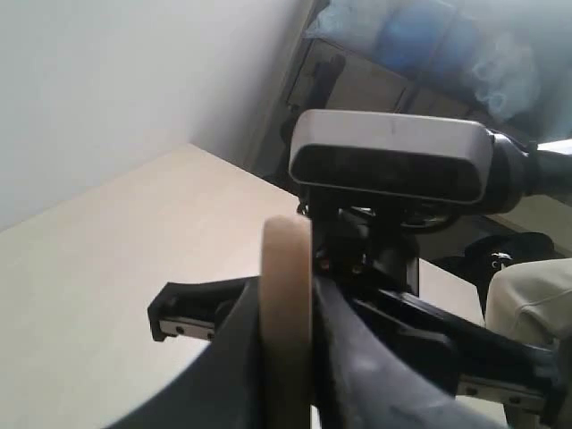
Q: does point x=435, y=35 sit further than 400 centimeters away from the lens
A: no
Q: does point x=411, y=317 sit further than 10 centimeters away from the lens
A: yes
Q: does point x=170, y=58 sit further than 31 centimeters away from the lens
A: yes
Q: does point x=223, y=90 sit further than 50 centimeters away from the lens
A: yes
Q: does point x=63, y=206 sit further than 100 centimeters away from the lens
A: no
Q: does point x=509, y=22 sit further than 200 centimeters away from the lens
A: yes
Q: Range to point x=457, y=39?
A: ~308 centimeters
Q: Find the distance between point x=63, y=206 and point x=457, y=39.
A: ~309 centimeters
